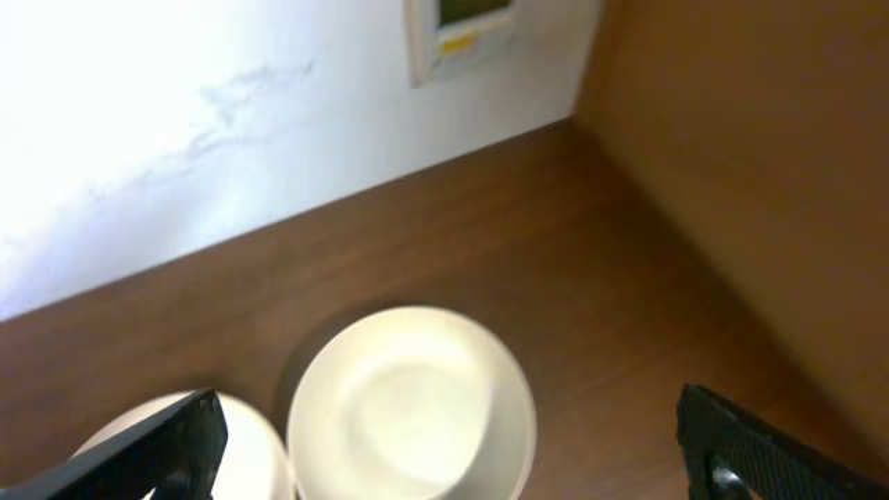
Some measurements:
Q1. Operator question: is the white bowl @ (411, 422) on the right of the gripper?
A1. no

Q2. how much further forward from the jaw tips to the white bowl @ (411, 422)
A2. 23.8 cm

